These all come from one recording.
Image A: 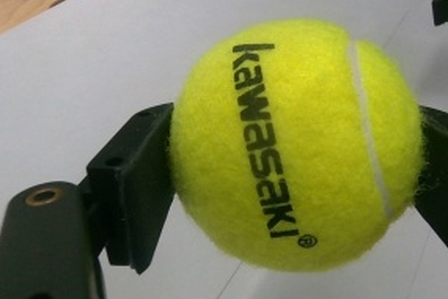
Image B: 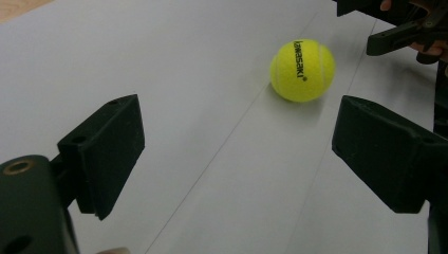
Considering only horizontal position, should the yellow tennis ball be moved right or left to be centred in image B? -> Left.
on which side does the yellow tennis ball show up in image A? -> Right.
